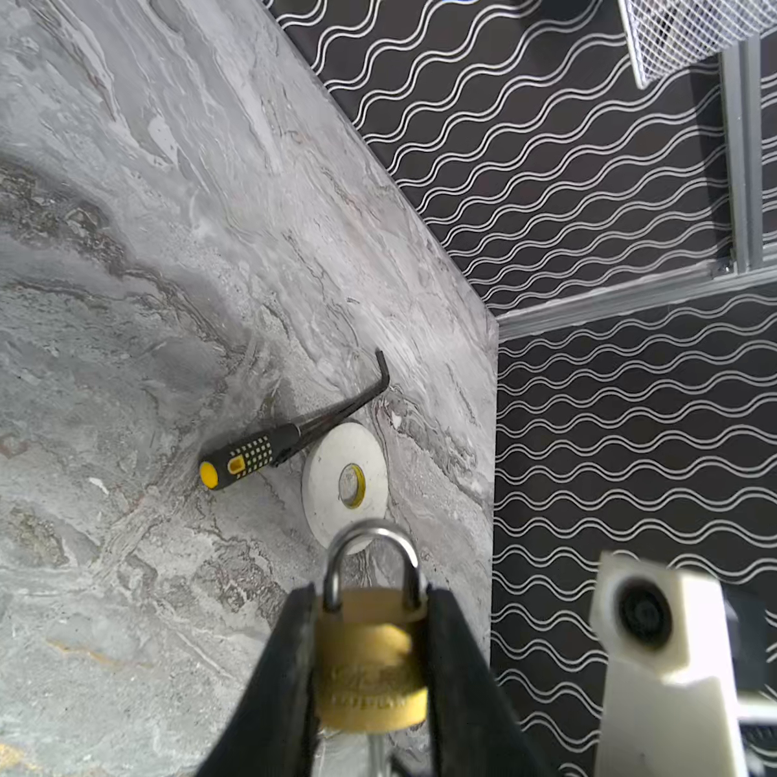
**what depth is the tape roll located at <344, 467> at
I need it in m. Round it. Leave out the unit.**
0.44

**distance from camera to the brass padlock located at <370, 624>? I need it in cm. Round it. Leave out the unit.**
8

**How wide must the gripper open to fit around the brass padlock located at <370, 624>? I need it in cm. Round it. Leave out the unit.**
2

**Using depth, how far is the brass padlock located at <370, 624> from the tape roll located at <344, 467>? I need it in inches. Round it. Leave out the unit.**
14

